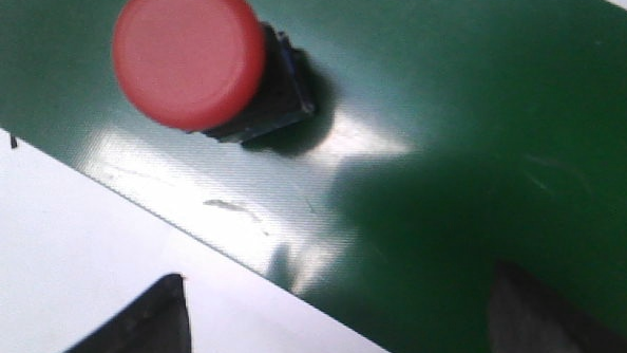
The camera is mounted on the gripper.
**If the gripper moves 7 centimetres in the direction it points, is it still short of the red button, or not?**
No.

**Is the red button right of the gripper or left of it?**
Left.

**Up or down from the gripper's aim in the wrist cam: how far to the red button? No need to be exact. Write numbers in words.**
Up by five centimetres.

